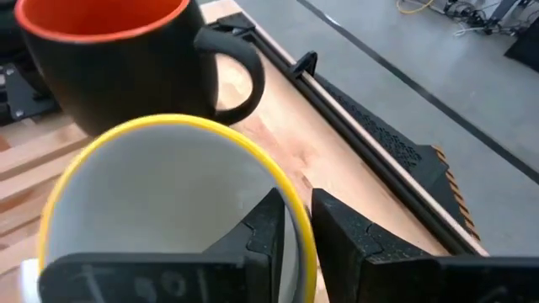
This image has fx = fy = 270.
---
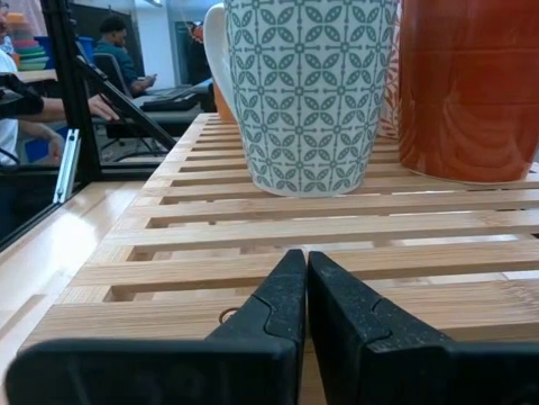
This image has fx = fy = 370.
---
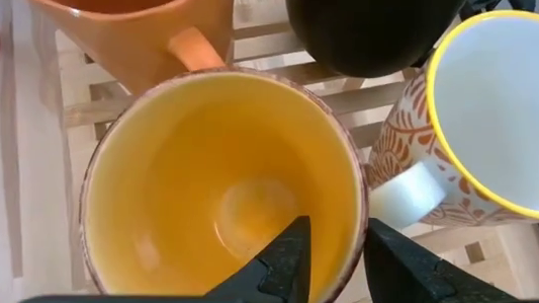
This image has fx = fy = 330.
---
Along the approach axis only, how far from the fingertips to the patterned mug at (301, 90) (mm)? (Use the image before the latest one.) 71 mm
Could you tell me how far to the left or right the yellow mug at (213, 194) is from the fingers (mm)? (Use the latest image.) 54 mm to the left
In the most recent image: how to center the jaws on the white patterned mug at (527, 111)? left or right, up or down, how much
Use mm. 89 mm to the right, then 30 mm up
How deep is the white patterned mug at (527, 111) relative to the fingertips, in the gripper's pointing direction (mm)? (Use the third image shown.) 53 mm
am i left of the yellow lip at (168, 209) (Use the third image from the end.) No
